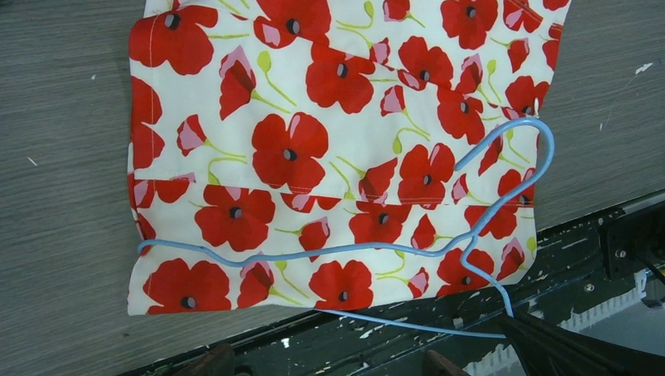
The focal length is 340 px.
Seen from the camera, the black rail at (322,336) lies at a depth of 332 mm.
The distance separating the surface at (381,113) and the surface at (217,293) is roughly 204 mm.
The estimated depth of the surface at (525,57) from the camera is 371 mm.
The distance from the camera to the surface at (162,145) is 250 mm.
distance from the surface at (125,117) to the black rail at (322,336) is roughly 257 mm
